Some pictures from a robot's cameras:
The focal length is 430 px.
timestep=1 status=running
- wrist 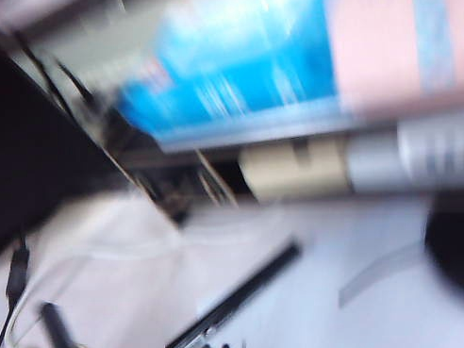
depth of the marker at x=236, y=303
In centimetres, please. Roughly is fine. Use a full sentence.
The marker at x=236, y=303 has a depth from the camera of 37 centimeters.
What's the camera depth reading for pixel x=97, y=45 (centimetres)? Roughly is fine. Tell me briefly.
The depth of pixel x=97, y=45 is 66 centimeters.
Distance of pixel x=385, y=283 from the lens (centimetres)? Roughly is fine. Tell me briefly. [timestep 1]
Pixel x=385, y=283 sits 32 centimeters from the camera.
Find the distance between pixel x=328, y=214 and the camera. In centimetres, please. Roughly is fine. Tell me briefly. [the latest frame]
In camera coordinates, pixel x=328, y=214 has a depth of 39 centimeters.
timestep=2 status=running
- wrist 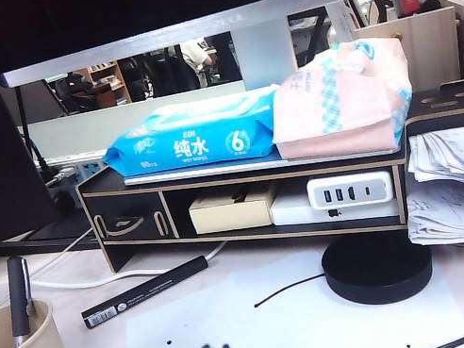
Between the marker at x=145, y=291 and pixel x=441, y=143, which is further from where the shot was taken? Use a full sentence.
In terms of distance to the camera, between pixel x=441, y=143 and the marker at x=145, y=291 the larger belongs to the marker at x=145, y=291.
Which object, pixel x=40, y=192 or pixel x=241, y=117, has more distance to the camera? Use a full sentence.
Measured from the camera, the farther of pixel x=40, y=192 and pixel x=241, y=117 is pixel x=40, y=192.
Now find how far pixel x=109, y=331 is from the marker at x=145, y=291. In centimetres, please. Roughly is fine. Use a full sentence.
The marker at x=145, y=291 and pixel x=109, y=331 sit about 5 centimeters from each other.
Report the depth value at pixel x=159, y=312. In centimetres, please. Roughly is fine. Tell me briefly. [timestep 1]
Pixel x=159, y=312 lies at roughly 41 centimeters from the camera.
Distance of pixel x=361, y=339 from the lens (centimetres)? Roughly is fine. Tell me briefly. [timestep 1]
The camera depth at pixel x=361, y=339 is 30 centimeters.
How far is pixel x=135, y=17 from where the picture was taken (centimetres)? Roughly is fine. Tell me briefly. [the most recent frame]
The camera sees pixel x=135, y=17 at a depth of 48 centimeters.
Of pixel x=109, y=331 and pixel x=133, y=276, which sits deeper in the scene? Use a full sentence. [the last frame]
Of the pair pixel x=109, y=331 and pixel x=133, y=276, the one farther out is pixel x=133, y=276.
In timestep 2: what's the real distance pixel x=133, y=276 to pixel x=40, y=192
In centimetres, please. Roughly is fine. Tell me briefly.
Straight-line distance, pixel x=133, y=276 to pixel x=40, y=192: 20 centimeters.
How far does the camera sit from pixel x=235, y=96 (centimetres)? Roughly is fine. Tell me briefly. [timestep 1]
The z-distance from the camera to pixel x=235, y=96 is 31 centimeters.
